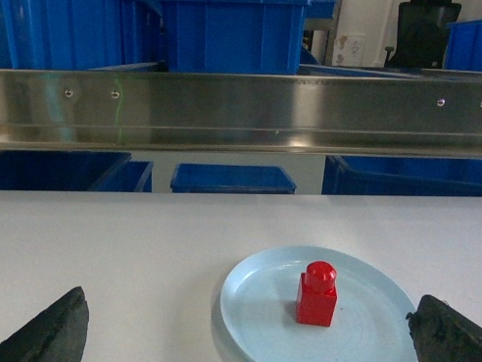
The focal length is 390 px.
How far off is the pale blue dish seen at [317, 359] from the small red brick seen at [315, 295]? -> 53 mm
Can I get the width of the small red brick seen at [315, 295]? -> 33 mm
